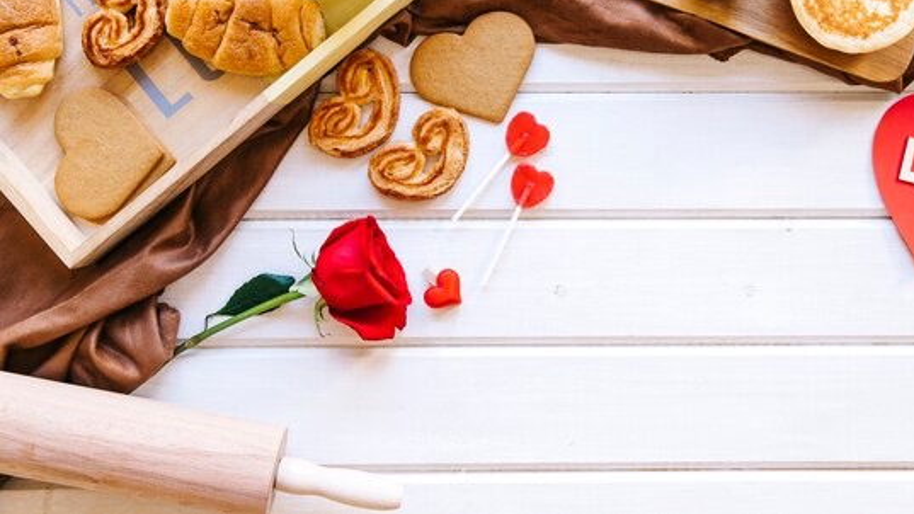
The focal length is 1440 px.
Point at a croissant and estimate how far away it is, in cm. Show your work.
Location: (245, 26)
Endpoints: (167, 16), (324, 34)
Size in the image = sqrt((324 - 167)^2 + (34 - 16)^2) = 158 px
Actual size: about 10.0 cm
Distance = focal length * actual size / size in the image = 1440 * 10.0 / 158 = 91.1 cm
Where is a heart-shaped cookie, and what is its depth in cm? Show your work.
Location: (102, 154)
Endpoints: (96, 89), (109, 215)
Size in the image = sqrt((109 - 96)^2 + (215 - 89)^2) = 127 px
Actual size: about 8.2 cm
Distance = focal length * actual size / size in the image = 1440 * 8.2 / 127 = 93.0 cm
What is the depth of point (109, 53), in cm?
92.6
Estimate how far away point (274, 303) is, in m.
0.95
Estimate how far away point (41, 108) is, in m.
0.95
